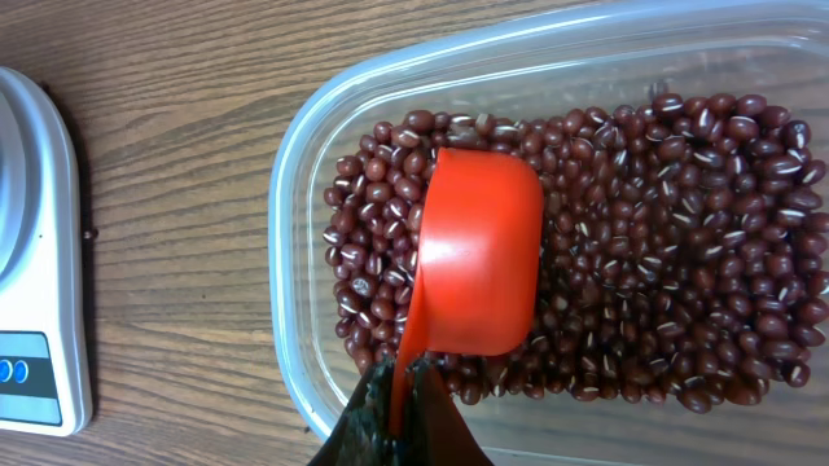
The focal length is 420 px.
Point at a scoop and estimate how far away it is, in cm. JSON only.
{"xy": [476, 277], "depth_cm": 10.0}
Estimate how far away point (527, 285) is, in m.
0.10
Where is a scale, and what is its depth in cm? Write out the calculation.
Pixel: (44, 373)
Edges: (45, 95), (45, 434)
Size in pixels = 434 - 95 = 339 px
Real size ~ 19.6 cm
Depth = focal length * real size / size in pixels = 420 * 19.6 / 339 = 24.3 cm
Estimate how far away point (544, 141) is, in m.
0.13
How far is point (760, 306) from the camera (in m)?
0.11
